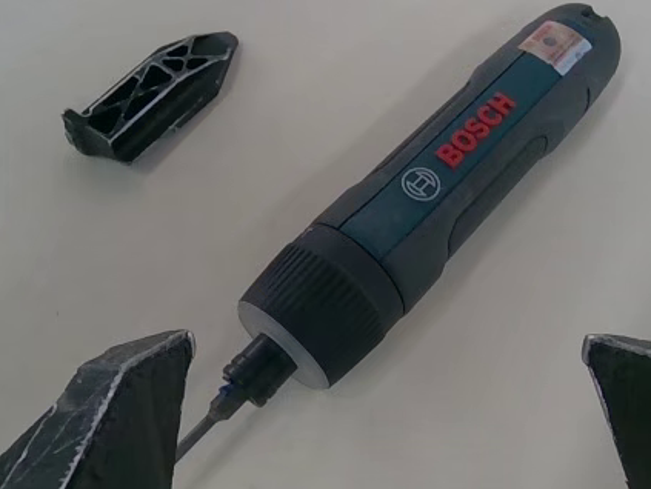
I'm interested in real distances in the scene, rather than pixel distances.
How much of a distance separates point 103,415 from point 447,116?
15.3cm

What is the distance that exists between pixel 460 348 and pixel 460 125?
0.227 ft

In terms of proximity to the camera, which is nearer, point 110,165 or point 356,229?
point 356,229

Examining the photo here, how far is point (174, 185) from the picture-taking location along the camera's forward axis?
0.217 meters

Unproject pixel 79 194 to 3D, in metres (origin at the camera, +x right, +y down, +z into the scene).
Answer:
(-0.085, -0.017, 0.216)

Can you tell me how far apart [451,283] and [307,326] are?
0.189 feet

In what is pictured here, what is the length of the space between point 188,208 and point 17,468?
0.509 ft

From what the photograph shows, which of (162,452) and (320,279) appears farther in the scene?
(320,279)

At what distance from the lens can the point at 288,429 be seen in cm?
17.3

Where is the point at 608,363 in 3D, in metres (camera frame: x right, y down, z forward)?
(0.045, 0.019, 0.092)

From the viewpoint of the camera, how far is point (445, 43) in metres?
0.245

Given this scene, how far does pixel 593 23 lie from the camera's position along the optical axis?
0.215 meters

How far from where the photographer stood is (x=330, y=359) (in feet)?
0.527

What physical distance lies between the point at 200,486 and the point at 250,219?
88mm

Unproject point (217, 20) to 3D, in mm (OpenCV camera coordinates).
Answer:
(-43, -91, 254)

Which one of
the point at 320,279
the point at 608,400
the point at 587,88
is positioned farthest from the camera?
the point at 587,88

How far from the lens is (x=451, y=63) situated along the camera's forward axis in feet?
0.789

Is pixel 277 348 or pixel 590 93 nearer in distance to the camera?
pixel 277 348

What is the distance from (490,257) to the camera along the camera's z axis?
197mm

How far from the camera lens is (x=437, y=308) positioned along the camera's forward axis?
18.9 cm

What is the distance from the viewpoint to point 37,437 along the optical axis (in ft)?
0.214

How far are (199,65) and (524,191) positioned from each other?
12.9 cm

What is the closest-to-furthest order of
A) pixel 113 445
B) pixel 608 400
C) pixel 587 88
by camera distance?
pixel 113 445 → pixel 608 400 → pixel 587 88
